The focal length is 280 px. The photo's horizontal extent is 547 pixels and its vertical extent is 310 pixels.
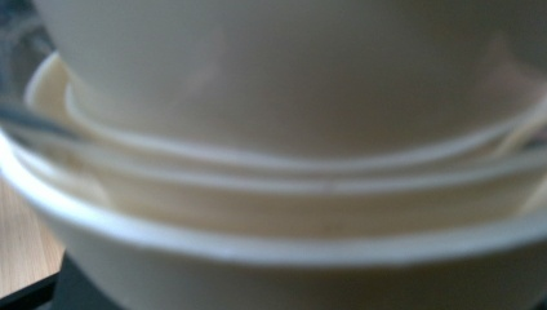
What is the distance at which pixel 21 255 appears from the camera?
242 millimetres

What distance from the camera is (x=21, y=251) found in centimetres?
24.5

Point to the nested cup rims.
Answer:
[284,181]

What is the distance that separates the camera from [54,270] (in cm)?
22.8

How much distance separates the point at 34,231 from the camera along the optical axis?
26.2 cm

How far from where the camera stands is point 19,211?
0.29 meters

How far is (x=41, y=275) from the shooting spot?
22.4cm

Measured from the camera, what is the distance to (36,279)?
0.727 ft
